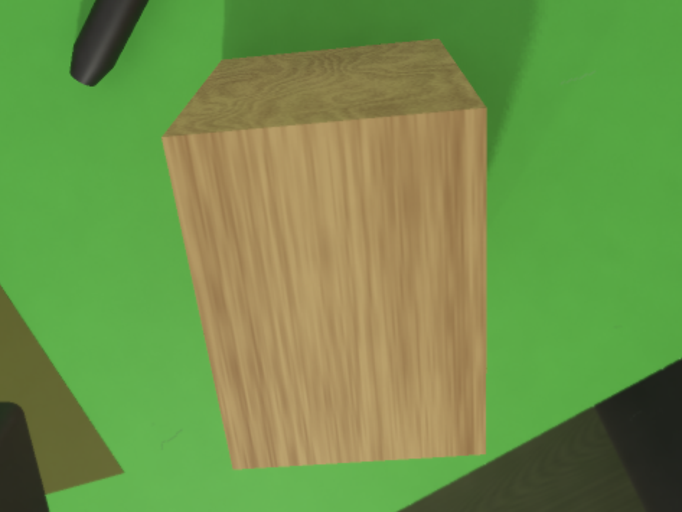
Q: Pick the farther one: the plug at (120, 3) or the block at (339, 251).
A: The plug
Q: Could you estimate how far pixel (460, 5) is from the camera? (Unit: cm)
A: 17.5 centimetres
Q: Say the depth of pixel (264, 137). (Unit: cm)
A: 12.2 centimetres
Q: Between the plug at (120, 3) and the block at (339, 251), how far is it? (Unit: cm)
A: 8.7 centimetres
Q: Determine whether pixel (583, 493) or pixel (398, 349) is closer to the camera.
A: Pixel (398, 349)
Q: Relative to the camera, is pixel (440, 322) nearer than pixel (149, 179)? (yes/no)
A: Yes
